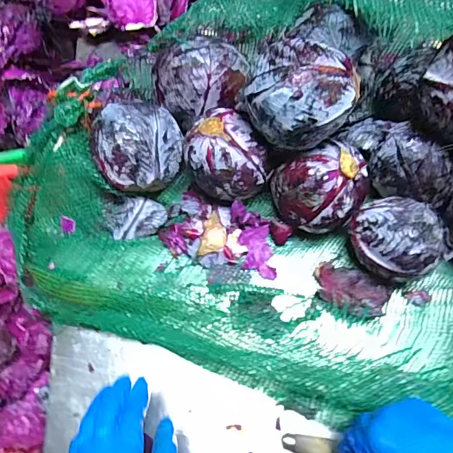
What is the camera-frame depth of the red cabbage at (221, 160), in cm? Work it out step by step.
Edges: (226, 108), (226, 201)
Real size across the view ≈ 11.9 cm
Size in pixels = 201 - 108 = 93 px
Focal length ≈ 400 px
Distance = focal length · real size / size in pixels = 400 · 11.9 / 93 = 51.2 cm
